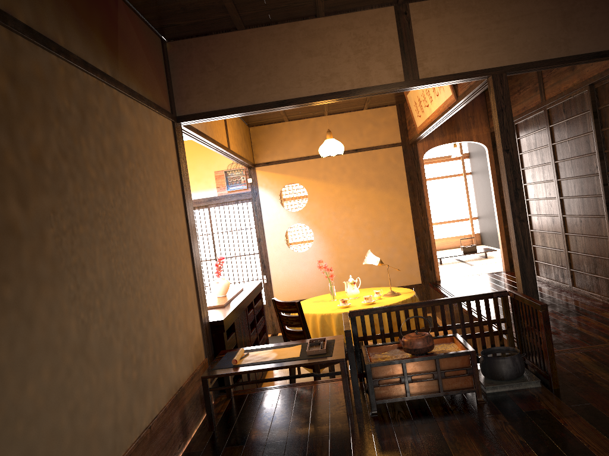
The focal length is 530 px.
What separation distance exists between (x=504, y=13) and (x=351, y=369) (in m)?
2.65

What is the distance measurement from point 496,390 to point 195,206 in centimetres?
550

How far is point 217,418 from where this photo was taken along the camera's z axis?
133 inches

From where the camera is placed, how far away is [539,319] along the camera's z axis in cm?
317

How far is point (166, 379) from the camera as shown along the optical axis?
9.44 ft

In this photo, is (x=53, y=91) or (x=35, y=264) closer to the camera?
(x=35, y=264)

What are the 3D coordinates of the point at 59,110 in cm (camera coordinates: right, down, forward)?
(-98, -41, 212)

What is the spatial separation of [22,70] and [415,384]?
2.55 metres

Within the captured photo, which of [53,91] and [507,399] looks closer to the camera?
[53,91]

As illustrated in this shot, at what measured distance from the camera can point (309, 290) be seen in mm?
7652

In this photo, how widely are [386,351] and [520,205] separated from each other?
139 cm

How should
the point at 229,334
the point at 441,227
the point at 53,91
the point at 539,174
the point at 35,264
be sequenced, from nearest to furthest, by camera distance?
the point at 35,264
the point at 53,91
the point at 229,334
the point at 539,174
the point at 441,227

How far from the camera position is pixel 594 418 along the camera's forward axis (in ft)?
8.65

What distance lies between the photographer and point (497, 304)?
12.0 feet

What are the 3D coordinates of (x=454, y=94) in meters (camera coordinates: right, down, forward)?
(1.32, -1.04, 4.65)

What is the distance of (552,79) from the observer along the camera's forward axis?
535 centimetres

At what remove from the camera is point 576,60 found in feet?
12.0

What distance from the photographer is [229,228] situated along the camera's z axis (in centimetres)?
959

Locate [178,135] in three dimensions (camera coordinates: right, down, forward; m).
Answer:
(-0.90, -0.55, 3.77)

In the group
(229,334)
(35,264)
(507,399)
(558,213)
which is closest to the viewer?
(35,264)

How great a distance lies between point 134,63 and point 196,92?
0.74 m

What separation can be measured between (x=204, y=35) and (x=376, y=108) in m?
4.20

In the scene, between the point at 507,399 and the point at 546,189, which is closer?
the point at 507,399
